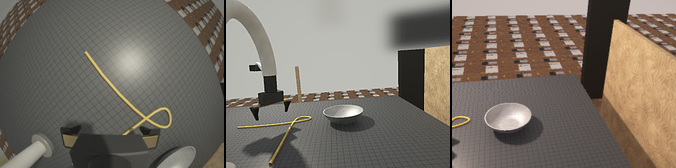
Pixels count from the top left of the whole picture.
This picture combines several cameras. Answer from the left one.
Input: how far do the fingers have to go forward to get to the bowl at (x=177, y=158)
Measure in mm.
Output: Something like 37 millimetres.
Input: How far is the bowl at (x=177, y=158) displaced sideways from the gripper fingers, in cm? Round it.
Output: Maybe 23 centimetres to the right.
